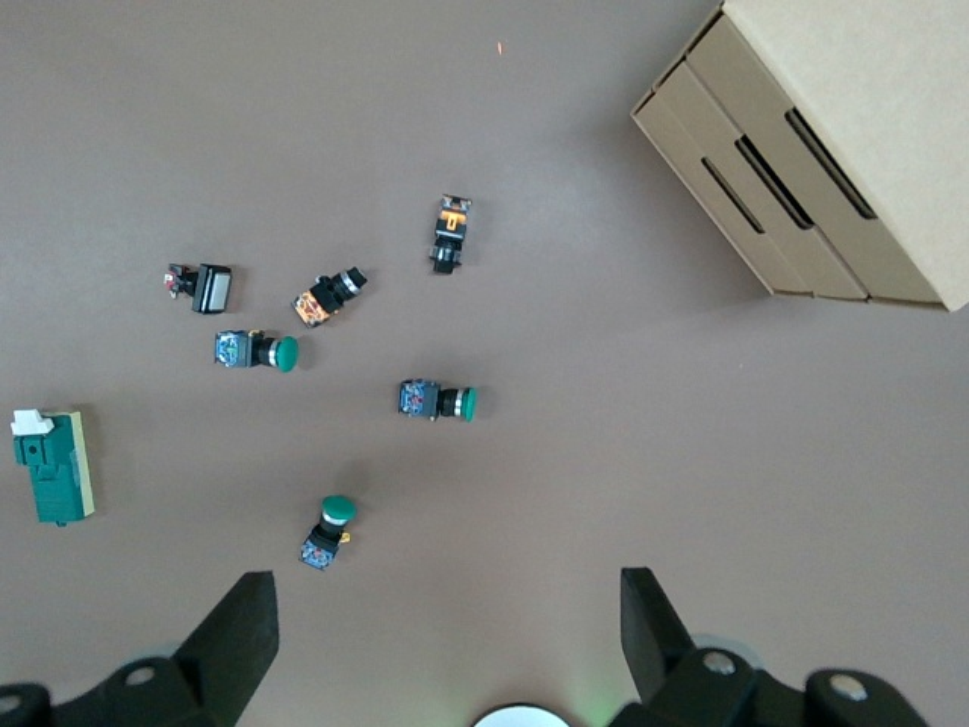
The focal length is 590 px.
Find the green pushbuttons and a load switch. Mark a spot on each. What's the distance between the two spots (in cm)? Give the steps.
Green pushbuttons: at (439, 403), depth ≈ 62.0 cm
Load switch: at (53, 462), depth ≈ 61.8 cm
Gap in the image plane ≈ 41.7 cm
Depth gap = 62.0 - 61.8 = 0.2 cm
Straight-line distance = √(gap in the image plane² + depth gap²) = √(41.7² + 0.2²) = 41.7 cm
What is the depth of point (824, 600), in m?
0.675
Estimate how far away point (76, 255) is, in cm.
62.1
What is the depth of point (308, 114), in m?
0.594
